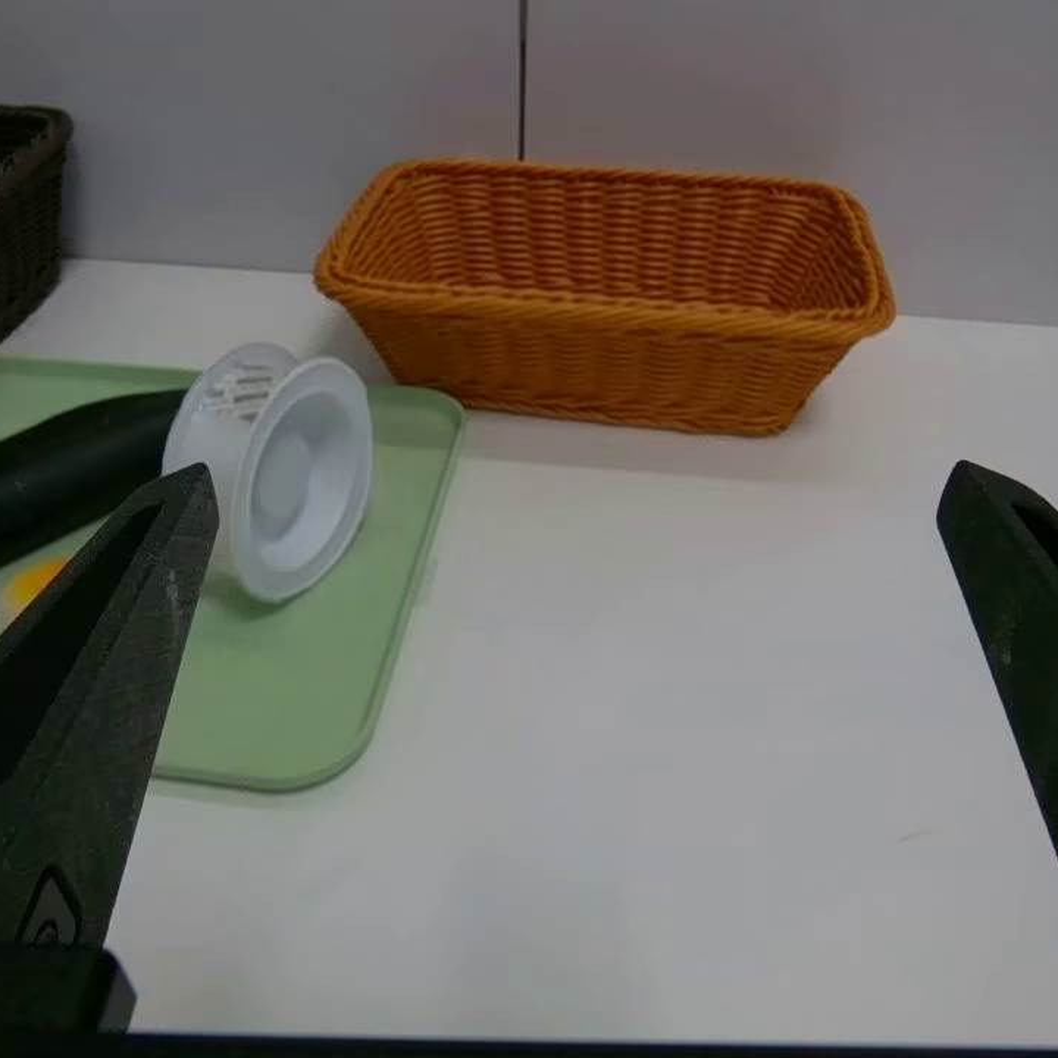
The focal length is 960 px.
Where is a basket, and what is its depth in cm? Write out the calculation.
Pixel: (540, 306)
Edges: (315, 279), (893, 315)
Apparent size = √((893 − 315)² + (315 − 279)²) = 579 px
Physical size ≈ 28.1 cm
Depth = focal length × physical size ÷ apparent size = 960 × 28.1 ÷ 579 = 46.6 cm
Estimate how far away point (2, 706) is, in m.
0.082
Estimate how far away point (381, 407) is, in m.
0.541
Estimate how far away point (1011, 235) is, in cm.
59.5
